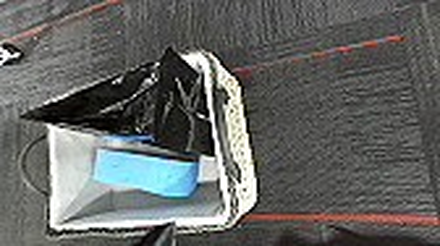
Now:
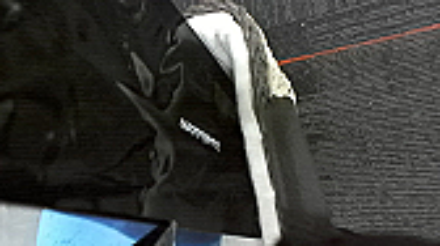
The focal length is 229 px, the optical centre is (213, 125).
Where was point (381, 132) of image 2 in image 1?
[280, 108]
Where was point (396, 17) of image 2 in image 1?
[290, 49]
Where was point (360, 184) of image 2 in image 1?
[270, 134]
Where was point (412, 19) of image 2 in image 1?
[297, 51]
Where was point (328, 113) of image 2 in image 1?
[257, 98]
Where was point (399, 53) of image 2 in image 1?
[290, 68]
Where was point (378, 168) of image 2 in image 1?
[278, 126]
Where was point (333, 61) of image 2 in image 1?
[260, 70]
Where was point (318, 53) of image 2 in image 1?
[253, 66]
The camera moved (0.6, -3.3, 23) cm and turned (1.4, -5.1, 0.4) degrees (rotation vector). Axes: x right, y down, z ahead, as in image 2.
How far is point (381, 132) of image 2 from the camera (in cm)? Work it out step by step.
Same point in image 1: (280, 108)
Lens distortion: small
With the camera's turn undone = (280, 108) rotated by (-1.4, 5.1, -0.4) degrees = (303, 113)
Disparity in x = 303 - 381 = -78 px
Pixels from centre = 303 - 213 = 90 px
Depth = (focal length * move right - pixels from centre * move ahead) / disparity = (229 * 0.6 - 90 * 23) / (-78) = (137.4 - 2070) / (-78) = -1932.6 / (-78) = 24.8 cm
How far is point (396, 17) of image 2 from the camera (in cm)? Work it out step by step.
Same point in image 1: (290, 49)
Lens distortion: small
With the camera's turn undone = (290, 49) rotated by (-1.4, 5.1, -0.4) degrees = (312, 52)
Disparity in x = 312 - 396 = -84 px
Pixels from centre = 312 - 213 = 99 px
Depth = (focal length * move right - pixels from centre * move ahead) / disparity = (229 * 0.6 - 99 * 23) / (-84) = (137.4 - 2277) / (-84) = -2139.6 / (-84) = 25.5 cm
